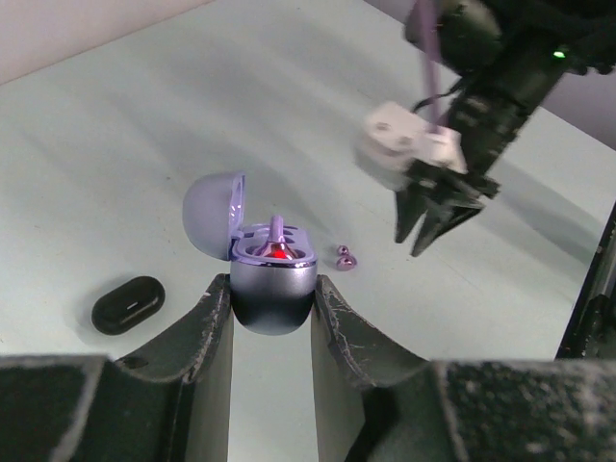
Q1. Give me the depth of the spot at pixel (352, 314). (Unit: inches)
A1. It's 4.2 inches away.

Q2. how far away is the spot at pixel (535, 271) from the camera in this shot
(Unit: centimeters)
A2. 52.8 centimeters, roughly.

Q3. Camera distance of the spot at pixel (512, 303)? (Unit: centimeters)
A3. Depth: 49.2 centimeters.

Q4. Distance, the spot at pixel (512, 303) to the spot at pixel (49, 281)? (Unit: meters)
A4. Estimated: 0.496 meters.

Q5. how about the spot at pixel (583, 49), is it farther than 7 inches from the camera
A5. yes

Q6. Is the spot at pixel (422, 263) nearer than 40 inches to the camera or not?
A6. yes

